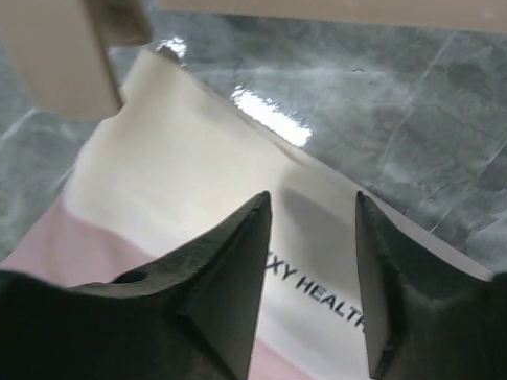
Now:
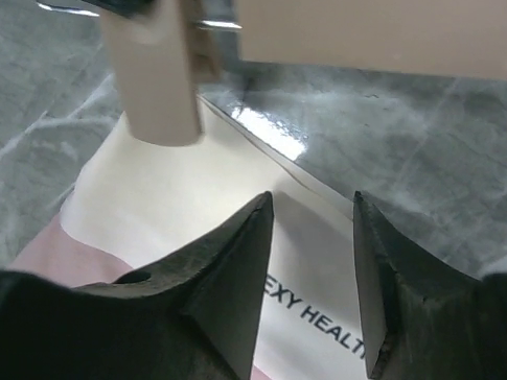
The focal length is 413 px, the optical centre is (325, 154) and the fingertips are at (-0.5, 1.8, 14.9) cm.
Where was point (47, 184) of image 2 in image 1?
[49, 166]
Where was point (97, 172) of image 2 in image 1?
[96, 153]
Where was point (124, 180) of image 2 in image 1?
[123, 160]
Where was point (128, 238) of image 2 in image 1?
[130, 218]
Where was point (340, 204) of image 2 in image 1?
[332, 177]
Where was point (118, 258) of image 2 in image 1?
[122, 237]
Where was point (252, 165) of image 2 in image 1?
[245, 143]
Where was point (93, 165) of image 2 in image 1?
[91, 146]
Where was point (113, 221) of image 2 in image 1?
[115, 201]
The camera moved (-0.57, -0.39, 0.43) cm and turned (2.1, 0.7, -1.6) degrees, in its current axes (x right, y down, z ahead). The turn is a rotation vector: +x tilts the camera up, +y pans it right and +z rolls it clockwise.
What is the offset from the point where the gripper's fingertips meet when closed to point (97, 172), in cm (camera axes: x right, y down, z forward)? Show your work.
In image 1: (96, 153)
Lens distortion: small
With the camera's turn undone = (96, 153) rotated by (-2.1, -0.7, 1.6) degrees = (89, 162)
Shift in y = 162 - 172 = -10 px
Pixels from centre = 162 - 154 = 8 px
Depth = (focal length * move down - pixels from centre * move ahead) / shift = (413 * (-0.39) - 8 * 0.43) / (-10) = (-161.07 - 3.44) / (-10) = -164.51 / (-10) = 16.5 cm
Right of the camera = (x - centre x) * depth / focal length = (97 - 325) * 16.5 / 413 = -9.1 cm
Down from the camera = (y - centre y) * depth / focal length = (172 - 154) * 16.5 / 413 = 0.7 cm
From the fingertips = (right, down, depth) - fingertips = (-9.1, 0.7, 16.5) - (-0.5, 1.8, 14.9) = (-8.6, -1.1, 1.6) cm
Between the fingers? no
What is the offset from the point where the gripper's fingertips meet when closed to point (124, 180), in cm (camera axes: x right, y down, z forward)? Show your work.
In image 1: (123, 160)
Lens distortion: small
With the camera's turn undone = (123, 160) rotated by (-2.1, -0.7, 1.6) degrees = (116, 169)
Shift in y = 169 - 180 = -11 px
Pixels from centre = 169 - 154 = 15 px
Depth = (focal length * move down - pixels from centre * move ahead) / shift = (413 * (-0.39) - 15 * 0.43) / (-11) = (-161.07 - 6.45) / (-11) = -167.52 / (-11) = 15.2 cm
Right of the camera = (x - centre x) * depth / focal length = (124 - 325) * 15.2 / 413 = -7.4 cm
Down from the camera = (y - centre y) * depth / focal length = (180 - 154) * 15.2 / 413 = 1.0 cm
From the fingertips = (right, down, depth) - fingertips = (-7.4, 1.0, 15.2) - (-0.5, 1.8, 14.9) = (-6.9, -0.8, 0.3) cm
Between the fingers? no
